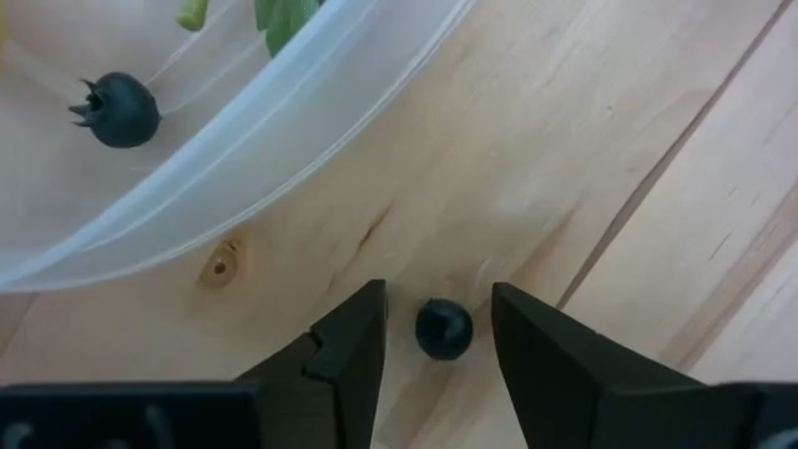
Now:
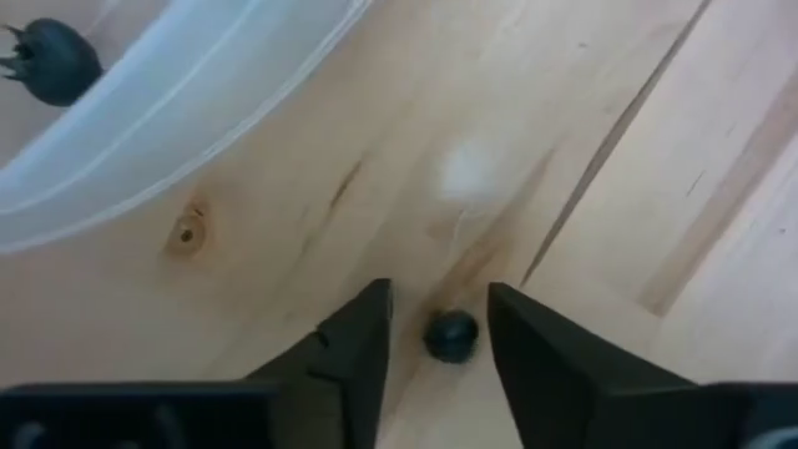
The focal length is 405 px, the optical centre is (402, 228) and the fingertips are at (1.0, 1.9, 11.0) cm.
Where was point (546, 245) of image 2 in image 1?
[565, 300]
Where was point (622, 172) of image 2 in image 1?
[644, 232]
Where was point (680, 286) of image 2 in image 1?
[703, 346]
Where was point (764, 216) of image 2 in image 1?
[790, 285]
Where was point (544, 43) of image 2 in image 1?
[571, 105]
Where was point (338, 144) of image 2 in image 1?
[369, 190]
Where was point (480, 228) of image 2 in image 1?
[502, 277]
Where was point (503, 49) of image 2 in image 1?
[531, 110]
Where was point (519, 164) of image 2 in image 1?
[541, 219]
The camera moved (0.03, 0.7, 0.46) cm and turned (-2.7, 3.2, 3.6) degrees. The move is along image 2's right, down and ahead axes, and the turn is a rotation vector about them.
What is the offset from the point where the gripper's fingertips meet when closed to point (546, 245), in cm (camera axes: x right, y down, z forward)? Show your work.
In image 1: (565, 300)
Lens distortion: small
Corrected for the turn = (565, 300) rotated by (2.7, -3.2, -3.6) degrees = (542, 270)
Parallax in y = 270 − 245 = 25 px
Pixels from centre = 270 − 228 = 42 px
Depth = (focal length × move down − pixels from centre × move ahead) ÷ parallax = (405 × 0.7 − 42 × 0.46) ÷ 25 = (283.5 − 19.32) ÷ 25 = 264.18 ÷ 25 = 10.6 cm
Right of the camera = (x − centre x) × depth ÷ focal length = (546 − 402) × 10.6 ÷ 405 = 3.8 cm
Down from the camera = (y − centre y) × depth ÷ focal length = (245 − 228) × 10.6 ÷ 405 = 0.4 cm
Offset = (right, down, depth) − fingertips = (3.8, 0.4, 10.6) − (1.0, 1.9, 11.0) = (2.8, -1.5, -0.4) cm
Is that point where the fingertips would close? maybe
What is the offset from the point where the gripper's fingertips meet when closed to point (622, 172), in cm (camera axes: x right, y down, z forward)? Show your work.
In image 1: (644, 232)
Lens distortion: small
Corrected for the turn = (644, 232) rotated by (2.7, -3.2, -3.6) degrees = (614, 199)
Parallax in y = 199 − 172 = 27 px
Pixels from centre = 199 − 228 = -29 px
Depth = (focal length × move down − pixels from centre × move ahead) ÷ parallax = (405 × 0.7 − (-29) × 0.46) ÷ 27 = (283.5 − (-13.34)) ÷ 27 = 296.84 ÷ 27 = 11.0 cm
Right of the camera = (x − centre x) × depth ÷ focal length = (622 − 402) × 11.0 ÷ 405 = 6.0 cm
Down from the camera = (y − centre y) × depth ÷ focal length = (172 − 228) × 11.0 ÷ 405 = -1.5 cm
Offset = (right, down, depth) − fingertips = (6.0, -1.5, 11.0) − (1.0, 1.9, 11.0) = (5.0, -3.4, 0.0) cm
Is that point where the fingertips would close? no
